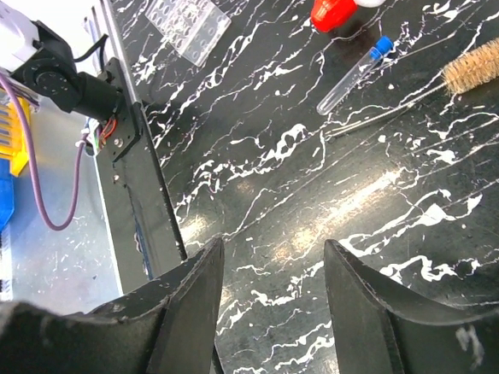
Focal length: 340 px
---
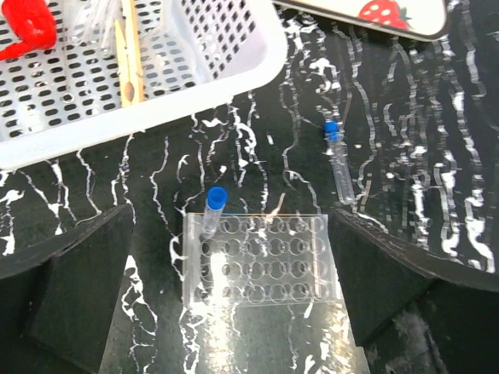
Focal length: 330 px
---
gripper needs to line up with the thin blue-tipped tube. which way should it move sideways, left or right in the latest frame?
right
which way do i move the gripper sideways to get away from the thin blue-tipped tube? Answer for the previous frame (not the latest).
left
